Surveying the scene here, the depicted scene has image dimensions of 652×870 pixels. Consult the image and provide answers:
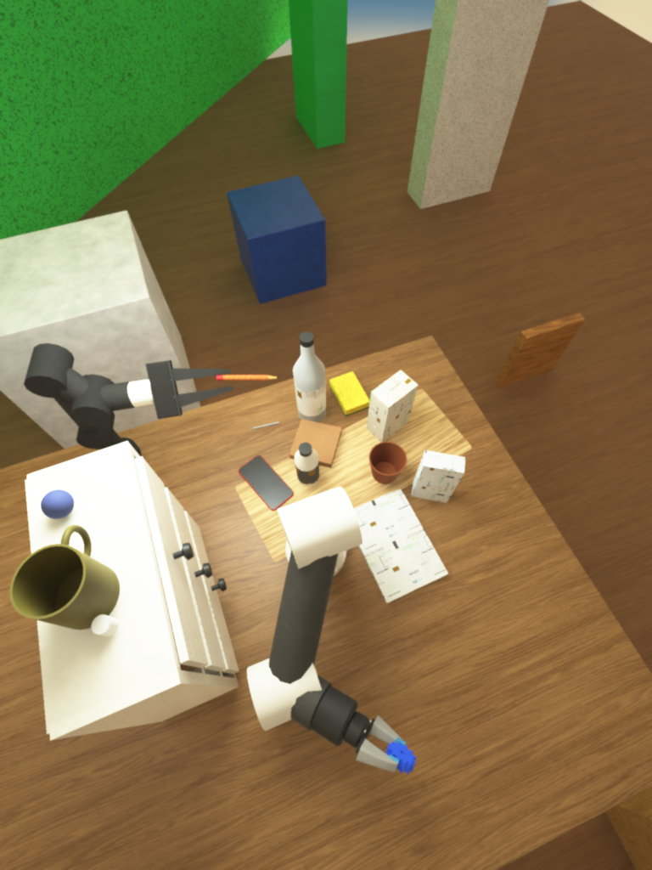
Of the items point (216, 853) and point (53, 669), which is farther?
point (216, 853)

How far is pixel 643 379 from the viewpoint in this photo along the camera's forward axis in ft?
7.699

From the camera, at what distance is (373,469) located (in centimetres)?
106.8

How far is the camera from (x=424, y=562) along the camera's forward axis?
1.019m

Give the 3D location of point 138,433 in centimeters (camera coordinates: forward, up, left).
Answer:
(121.0, 0.3, 49.9)

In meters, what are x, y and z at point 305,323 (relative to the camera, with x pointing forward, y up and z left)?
(2.569, 0.631, 0.118)

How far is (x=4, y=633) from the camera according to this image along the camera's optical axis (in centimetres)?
97.1

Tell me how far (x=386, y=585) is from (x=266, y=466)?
40.9 cm

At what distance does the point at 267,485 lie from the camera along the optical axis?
3.681ft

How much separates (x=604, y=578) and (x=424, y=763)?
139.0 centimetres

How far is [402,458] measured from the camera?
109.1cm

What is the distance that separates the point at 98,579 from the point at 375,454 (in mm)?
695

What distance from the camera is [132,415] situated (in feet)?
6.955

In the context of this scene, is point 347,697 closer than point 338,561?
Yes

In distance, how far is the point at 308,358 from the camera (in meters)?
1.013

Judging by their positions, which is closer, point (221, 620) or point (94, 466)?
point (94, 466)

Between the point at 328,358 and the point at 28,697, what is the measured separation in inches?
74.60

